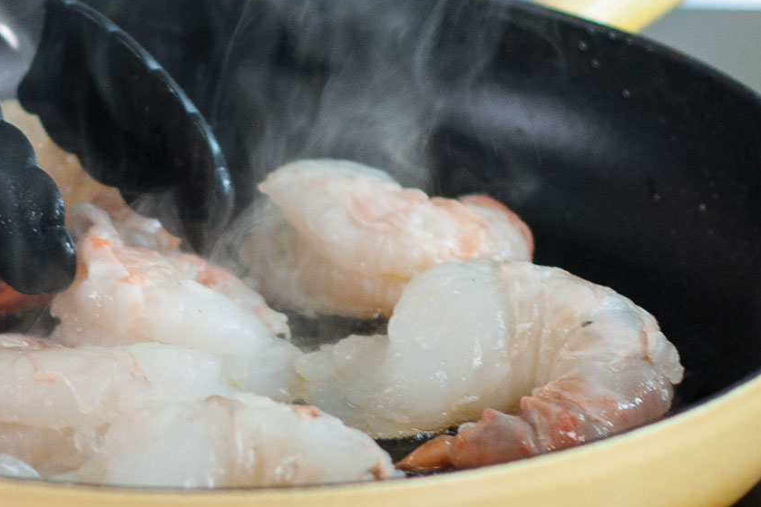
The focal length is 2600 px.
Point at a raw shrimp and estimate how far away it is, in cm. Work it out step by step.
Position in the image: (497, 364)
Endpoints: (300, 378), (676, 353)
Apparent size = √((676 - 300)² + (378 - 353)²) = 377 px
Physical size ≈ 7.3 cm
Depth = focal length × physical size / apparent size = 2600 × 7.3 / 377 = 50.3 cm
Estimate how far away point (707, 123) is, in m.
0.562
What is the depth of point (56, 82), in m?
0.551
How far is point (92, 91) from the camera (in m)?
0.547
